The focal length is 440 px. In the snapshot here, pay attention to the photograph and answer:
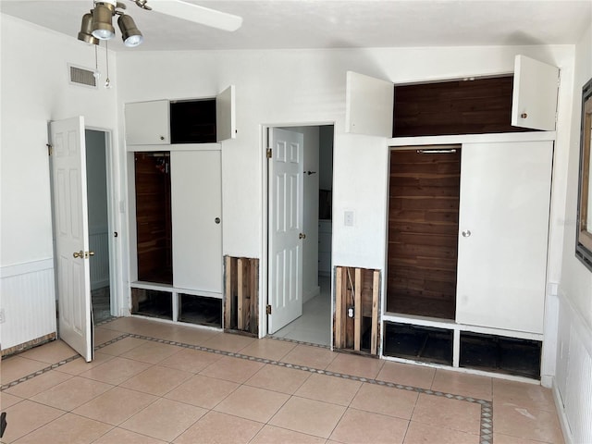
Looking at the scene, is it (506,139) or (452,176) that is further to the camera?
(452,176)

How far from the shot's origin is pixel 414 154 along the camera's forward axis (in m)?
4.47

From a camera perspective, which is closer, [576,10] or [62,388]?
[576,10]

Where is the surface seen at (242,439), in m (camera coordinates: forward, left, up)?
(2.67, 0.32, -1.32)

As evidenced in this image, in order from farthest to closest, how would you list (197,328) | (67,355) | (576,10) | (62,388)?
(197,328) → (67,355) → (62,388) → (576,10)

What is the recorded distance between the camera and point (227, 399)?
125 inches

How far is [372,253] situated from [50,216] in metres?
2.96

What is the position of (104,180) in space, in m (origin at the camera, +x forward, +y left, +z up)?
(5.96, 2.59, 0.56)

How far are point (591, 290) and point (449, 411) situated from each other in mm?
1264

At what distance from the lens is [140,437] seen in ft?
8.80

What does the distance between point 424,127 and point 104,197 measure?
4.26m

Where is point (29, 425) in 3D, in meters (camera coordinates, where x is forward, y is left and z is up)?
(2.80, 1.69, -1.29)

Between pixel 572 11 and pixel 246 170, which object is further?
pixel 246 170

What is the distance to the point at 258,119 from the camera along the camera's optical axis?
13.8 ft

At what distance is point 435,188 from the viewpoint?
4.42 m

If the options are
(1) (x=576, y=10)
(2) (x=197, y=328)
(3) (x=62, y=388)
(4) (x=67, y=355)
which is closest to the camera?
(1) (x=576, y=10)

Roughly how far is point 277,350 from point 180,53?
3.06m

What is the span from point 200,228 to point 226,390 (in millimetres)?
1832

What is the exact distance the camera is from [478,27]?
10.1ft

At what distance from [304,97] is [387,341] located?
239cm

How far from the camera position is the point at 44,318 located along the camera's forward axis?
13.4ft

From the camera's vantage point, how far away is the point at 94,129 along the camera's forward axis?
4582 mm

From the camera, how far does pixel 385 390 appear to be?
332cm
